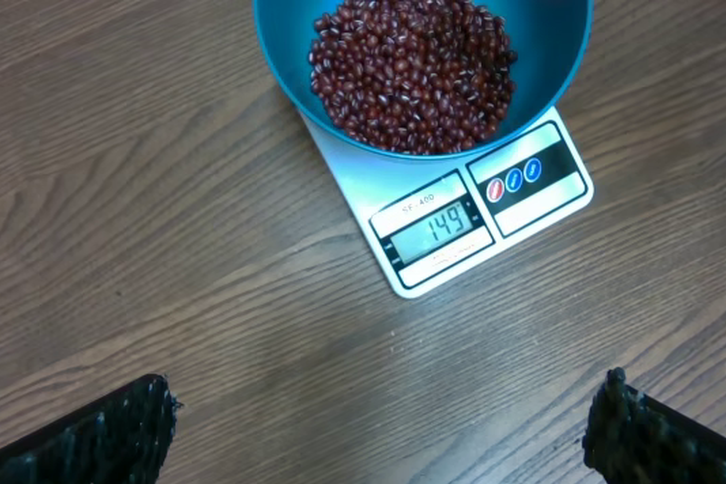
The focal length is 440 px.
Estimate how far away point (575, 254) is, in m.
0.31
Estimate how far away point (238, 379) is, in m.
0.30
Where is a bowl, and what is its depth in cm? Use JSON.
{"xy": [566, 40], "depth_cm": 23.0}
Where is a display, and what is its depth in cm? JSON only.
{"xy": [431, 223], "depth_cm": 29.0}
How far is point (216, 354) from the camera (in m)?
0.30
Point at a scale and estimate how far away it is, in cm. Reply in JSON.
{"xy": [548, 186], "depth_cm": 29.5}
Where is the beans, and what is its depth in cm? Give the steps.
Pixel: (408, 68)
Edge pixels: (312, 77), (509, 77)
Size in the image = 509 − 312 = 197 px
Actual size ≈ 12.1 cm
Distance from the camera = focal length × actual size / size in the image = 440 × 12.1 / 197 = 27.0 cm
